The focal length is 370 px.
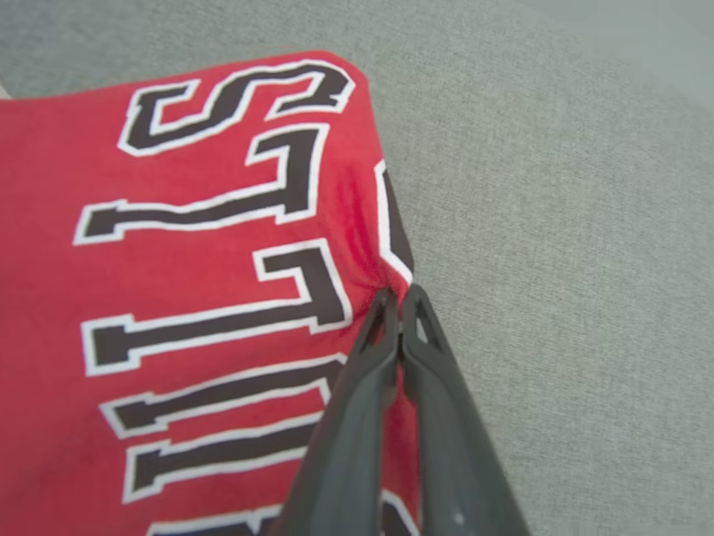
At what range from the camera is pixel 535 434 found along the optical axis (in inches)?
6.49

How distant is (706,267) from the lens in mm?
219

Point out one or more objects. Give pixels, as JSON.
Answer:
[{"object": "folded red jersey", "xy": [132, 246]}]

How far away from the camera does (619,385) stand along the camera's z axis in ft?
0.596

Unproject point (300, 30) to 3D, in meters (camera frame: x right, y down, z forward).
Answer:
(-0.028, -0.119, 0.184)

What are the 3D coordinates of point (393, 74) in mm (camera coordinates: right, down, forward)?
(19, -102, 191)

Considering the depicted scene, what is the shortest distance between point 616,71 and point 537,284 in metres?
0.195

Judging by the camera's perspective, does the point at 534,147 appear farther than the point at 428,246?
Yes

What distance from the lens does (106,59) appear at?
0.516 ft

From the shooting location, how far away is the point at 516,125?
8.01 inches

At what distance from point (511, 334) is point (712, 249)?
0.181 metres

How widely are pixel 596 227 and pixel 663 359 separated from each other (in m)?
0.084

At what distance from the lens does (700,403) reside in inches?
7.68

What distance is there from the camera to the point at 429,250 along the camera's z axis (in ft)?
0.556

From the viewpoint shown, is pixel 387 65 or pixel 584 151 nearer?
pixel 387 65

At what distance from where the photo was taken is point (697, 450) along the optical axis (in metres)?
0.188

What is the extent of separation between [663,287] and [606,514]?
0.131 m

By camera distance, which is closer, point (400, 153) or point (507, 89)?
point (400, 153)
